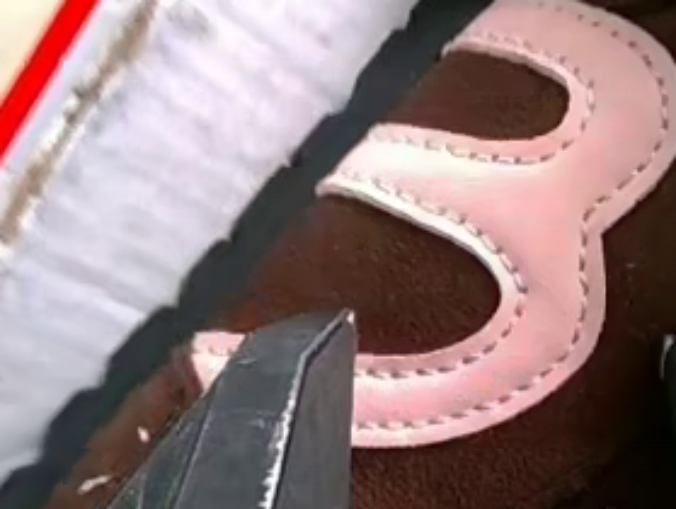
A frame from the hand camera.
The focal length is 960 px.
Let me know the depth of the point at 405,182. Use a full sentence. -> The point at 405,182 sits 11.7 centimetres from the camera.
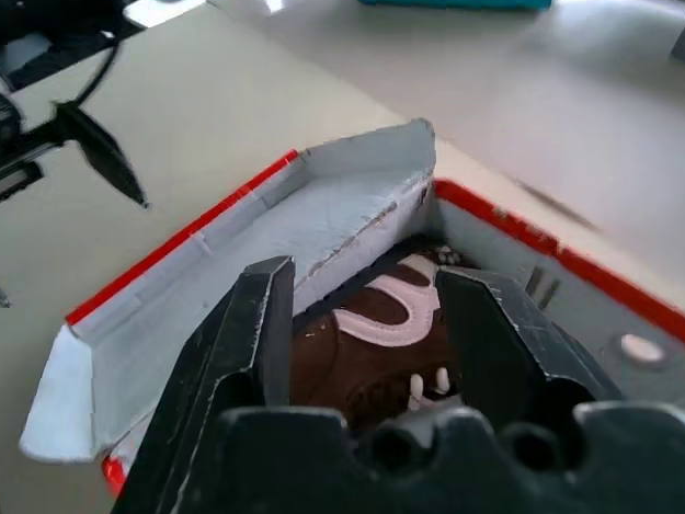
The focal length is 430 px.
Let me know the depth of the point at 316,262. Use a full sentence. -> The point at 316,262 sits 21.9 centimetres from the camera.
